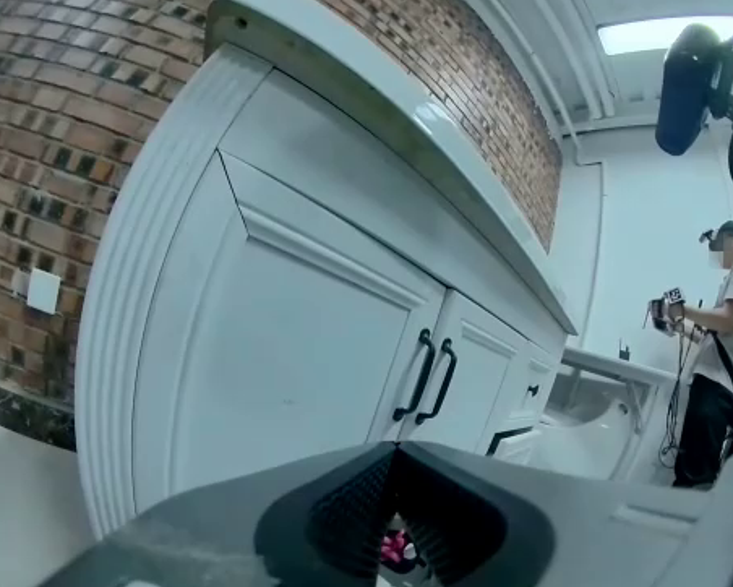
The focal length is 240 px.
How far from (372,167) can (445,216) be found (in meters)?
0.111

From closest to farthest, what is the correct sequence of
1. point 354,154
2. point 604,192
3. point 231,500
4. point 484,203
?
point 231,500, point 354,154, point 484,203, point 604,192

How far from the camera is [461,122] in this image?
0.927 meters

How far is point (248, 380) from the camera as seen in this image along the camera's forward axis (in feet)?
0.625

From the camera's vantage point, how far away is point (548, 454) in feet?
2.197

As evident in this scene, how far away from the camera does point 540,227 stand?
143.4 centimetres

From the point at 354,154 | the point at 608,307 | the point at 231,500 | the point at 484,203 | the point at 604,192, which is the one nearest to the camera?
the point at 231,500

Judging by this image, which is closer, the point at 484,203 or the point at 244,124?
the point at 244,124

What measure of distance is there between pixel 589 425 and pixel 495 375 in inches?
30.76

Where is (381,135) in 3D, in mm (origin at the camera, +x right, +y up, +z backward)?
(13, 156, -221)

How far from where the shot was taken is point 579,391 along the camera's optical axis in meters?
1.063

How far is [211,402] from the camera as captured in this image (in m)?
0.173

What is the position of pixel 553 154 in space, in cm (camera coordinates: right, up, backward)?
(145.0, 114.7, -151.3)

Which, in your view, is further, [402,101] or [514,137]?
[514,137]

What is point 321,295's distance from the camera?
0.220m

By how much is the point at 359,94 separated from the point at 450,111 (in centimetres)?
99.8

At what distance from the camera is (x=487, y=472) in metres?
0.065

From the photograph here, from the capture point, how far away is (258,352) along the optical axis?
19.4 centimetres

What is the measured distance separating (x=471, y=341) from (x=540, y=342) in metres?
0.322

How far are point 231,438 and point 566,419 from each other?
126.9 centimetres

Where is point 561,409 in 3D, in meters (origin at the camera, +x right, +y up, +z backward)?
(1.076, -0.628, -1.021)

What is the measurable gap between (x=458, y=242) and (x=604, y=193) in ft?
6.675

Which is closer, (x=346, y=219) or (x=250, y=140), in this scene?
(x=250, y=140)
